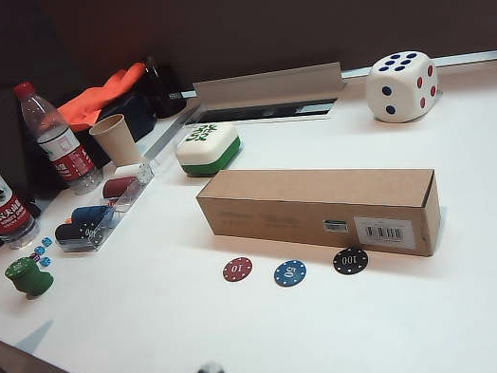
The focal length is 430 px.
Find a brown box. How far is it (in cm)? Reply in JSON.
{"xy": [322, 210], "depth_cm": 48.2}
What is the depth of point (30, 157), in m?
0.838
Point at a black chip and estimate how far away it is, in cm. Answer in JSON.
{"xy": [349, 261], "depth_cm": 48.3}
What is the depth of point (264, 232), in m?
0.556
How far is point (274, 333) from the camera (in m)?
0.442
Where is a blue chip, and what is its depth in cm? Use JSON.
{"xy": [291, 273], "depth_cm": 49.9}
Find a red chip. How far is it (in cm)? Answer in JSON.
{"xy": [237, 269], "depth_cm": 53.8}
